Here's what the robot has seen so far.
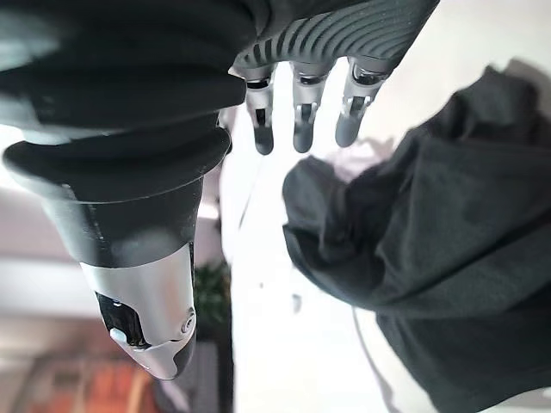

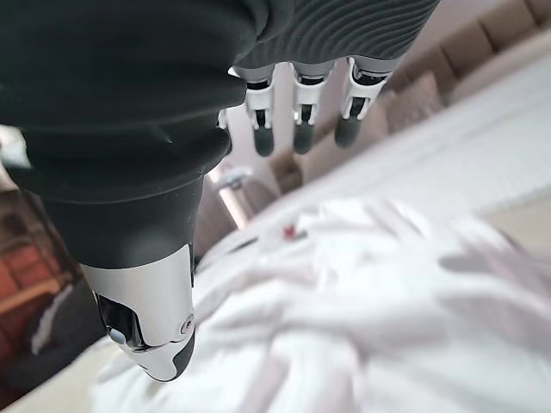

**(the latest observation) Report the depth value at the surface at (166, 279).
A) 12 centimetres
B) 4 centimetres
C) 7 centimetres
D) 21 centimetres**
C

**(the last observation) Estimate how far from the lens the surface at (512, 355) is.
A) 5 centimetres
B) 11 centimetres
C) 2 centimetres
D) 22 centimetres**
B

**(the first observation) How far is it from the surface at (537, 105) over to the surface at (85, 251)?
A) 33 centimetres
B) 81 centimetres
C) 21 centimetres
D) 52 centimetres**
A

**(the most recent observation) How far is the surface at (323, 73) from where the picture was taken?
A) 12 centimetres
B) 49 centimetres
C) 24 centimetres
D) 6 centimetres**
A

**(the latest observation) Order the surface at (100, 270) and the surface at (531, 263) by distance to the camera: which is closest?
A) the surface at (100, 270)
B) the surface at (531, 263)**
A

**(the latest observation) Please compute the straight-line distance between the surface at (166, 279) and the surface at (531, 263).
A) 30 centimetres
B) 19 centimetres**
B

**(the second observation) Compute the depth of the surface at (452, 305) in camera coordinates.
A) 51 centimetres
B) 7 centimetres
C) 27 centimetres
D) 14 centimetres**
D

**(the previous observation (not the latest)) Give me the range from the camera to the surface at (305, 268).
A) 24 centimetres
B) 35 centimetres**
B

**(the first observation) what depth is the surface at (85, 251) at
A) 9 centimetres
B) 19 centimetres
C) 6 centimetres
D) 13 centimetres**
C

